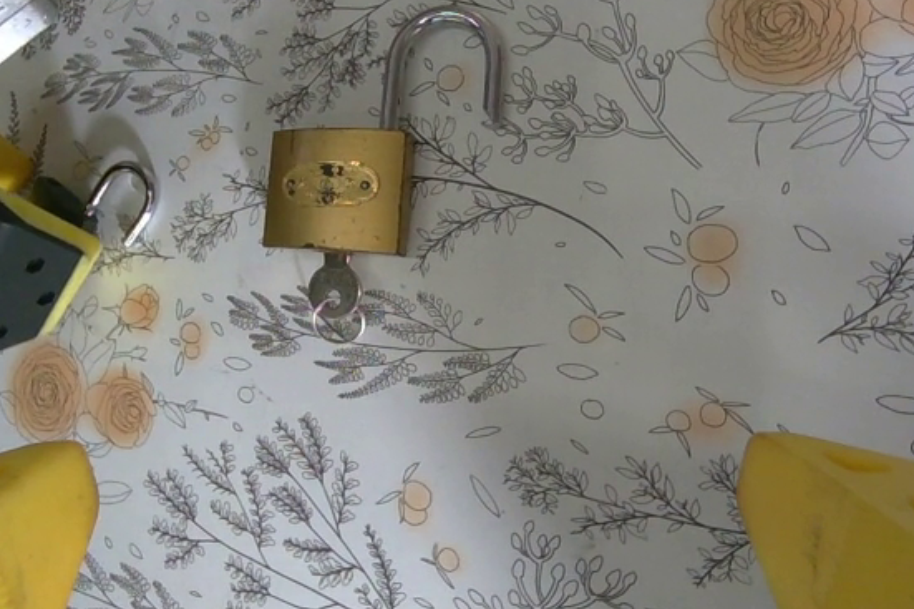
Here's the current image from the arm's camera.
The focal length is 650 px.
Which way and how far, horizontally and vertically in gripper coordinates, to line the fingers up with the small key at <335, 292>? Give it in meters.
0.02 to the left and 0.04 down

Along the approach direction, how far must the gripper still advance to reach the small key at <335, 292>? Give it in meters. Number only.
0.11

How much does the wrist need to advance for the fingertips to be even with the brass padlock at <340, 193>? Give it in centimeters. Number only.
12

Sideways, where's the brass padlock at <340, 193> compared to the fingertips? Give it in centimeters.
2 to the left

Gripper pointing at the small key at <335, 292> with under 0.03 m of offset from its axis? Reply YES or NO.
NO

